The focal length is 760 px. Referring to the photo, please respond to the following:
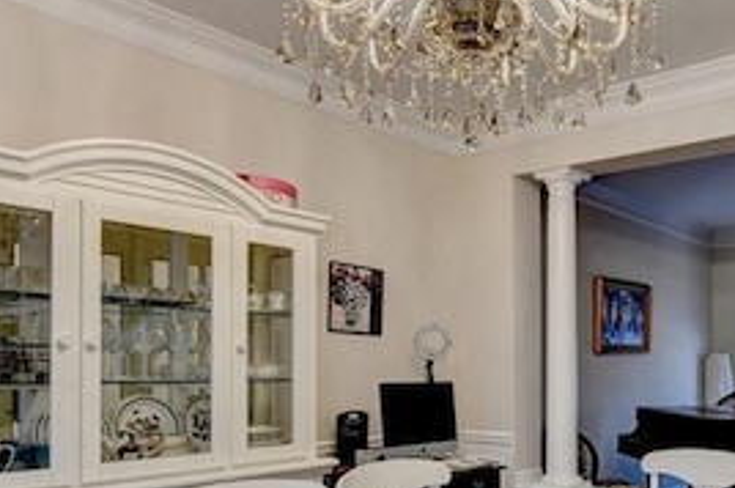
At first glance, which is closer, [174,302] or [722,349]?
[174,302]

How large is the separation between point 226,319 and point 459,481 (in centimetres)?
135

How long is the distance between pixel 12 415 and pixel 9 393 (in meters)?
0.07

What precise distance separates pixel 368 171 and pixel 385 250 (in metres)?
0.41

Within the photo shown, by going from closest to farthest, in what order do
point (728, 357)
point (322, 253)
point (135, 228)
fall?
point (135, 228)
point (322, 253)
point (728, 357)

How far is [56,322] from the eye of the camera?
2.63 metres

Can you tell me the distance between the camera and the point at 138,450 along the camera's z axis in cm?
275

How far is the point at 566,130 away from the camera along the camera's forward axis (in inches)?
155

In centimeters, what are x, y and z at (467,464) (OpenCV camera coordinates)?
(49, 107, 356)

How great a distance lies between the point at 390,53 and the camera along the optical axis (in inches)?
83.6

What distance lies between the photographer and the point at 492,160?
427 cm

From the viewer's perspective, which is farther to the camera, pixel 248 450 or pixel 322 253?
pixel 322 253

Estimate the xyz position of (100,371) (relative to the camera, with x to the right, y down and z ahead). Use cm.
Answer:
(-83, 43, 270)

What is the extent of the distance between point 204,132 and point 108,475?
1.52 meters

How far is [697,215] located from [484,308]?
132 inches

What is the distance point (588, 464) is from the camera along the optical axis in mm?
4890

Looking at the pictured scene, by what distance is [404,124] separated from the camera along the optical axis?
4178mm

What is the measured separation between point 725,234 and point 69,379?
6.28m

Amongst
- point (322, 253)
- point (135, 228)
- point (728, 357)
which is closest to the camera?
point (135, 228)

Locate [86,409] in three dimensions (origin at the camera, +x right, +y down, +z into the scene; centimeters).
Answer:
(-85, 54, 262)

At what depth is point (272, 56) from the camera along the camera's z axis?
3634 millimetres

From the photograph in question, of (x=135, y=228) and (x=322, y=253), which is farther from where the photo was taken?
(x=322, y=253)

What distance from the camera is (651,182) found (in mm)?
5423
